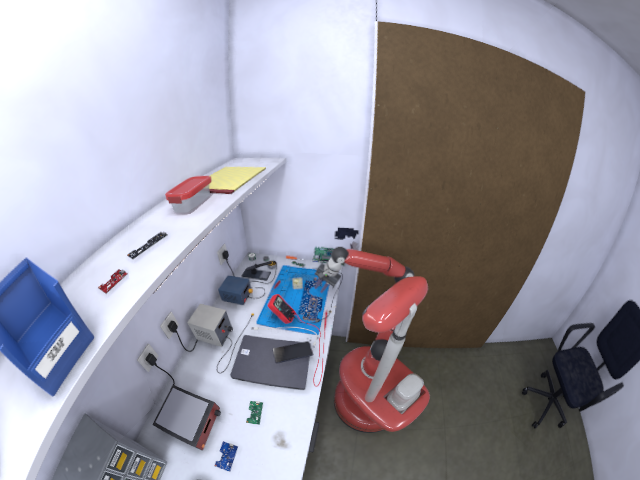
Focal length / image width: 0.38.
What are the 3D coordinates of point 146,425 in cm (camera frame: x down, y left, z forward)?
(70.5, 65.9, 56.7)

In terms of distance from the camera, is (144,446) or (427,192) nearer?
(144,446)

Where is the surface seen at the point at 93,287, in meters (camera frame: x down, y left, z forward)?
(0.103, 0.492, 0.361)

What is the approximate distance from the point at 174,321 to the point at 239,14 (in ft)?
4.705

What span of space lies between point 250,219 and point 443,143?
44.25 inches

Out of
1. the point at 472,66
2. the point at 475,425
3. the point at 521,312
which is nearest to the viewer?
the point at 472,66

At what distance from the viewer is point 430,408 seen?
50.47 inches

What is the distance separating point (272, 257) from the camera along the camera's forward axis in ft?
4.947

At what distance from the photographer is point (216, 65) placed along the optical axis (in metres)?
0.855

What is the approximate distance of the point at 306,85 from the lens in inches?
38.12

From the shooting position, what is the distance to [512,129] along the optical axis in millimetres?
824

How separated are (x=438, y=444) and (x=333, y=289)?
4.187 feet

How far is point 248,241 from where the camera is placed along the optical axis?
150.5cm

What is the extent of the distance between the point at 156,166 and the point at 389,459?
1.887 meters

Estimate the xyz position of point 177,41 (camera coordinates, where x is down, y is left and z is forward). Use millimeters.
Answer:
(-730, 524, 576)

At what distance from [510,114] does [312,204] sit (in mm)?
1132

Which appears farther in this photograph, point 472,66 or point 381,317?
point 472,66

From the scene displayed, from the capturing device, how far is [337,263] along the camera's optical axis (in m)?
1.050

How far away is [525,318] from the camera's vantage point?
1.476 meters

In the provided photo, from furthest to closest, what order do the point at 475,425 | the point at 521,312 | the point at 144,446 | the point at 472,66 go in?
the point at 521,312, the point at 475,425, the point at 472,66, the point at 144,446

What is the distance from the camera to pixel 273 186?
4.183 feet

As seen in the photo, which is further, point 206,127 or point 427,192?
point 427,192

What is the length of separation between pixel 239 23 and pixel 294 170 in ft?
2.781
